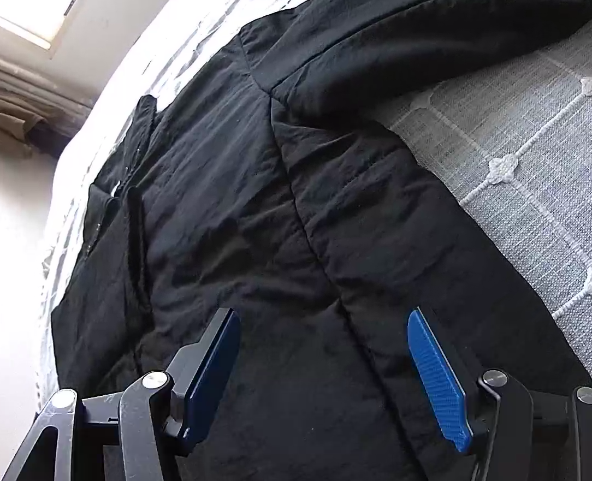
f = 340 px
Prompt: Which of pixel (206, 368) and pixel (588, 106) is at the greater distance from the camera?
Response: pixel (588, 106)

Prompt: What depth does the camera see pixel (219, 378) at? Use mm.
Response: around 92 mm

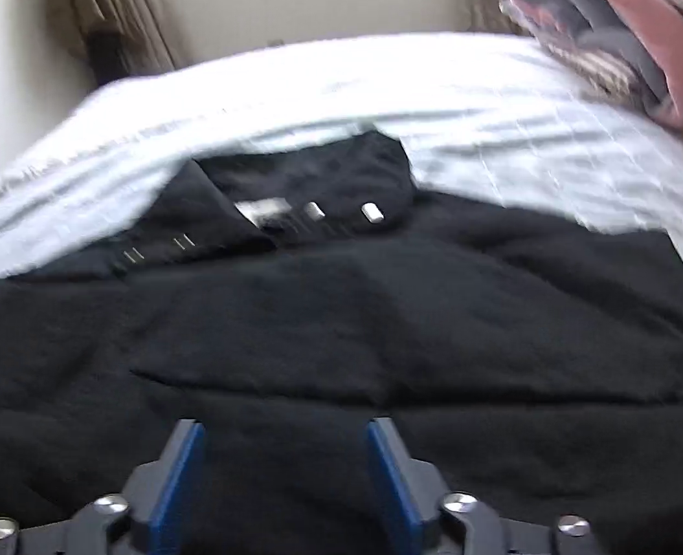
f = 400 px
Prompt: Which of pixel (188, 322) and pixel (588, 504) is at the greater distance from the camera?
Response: pixel (188, 322)

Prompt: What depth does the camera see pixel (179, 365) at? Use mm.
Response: around 192 mm

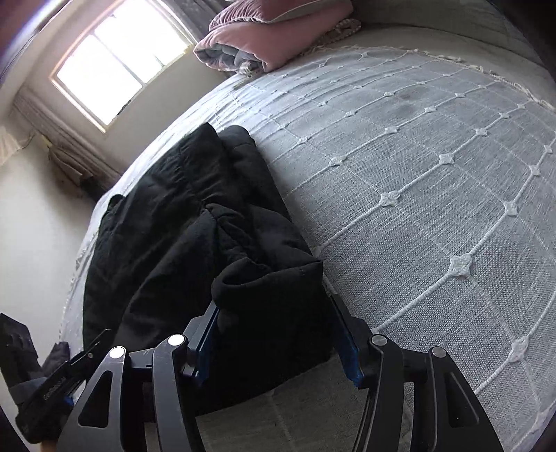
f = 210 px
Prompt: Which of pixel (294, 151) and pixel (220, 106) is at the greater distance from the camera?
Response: pixel (220, 106)

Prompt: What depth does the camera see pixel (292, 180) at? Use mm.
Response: around 201 mm

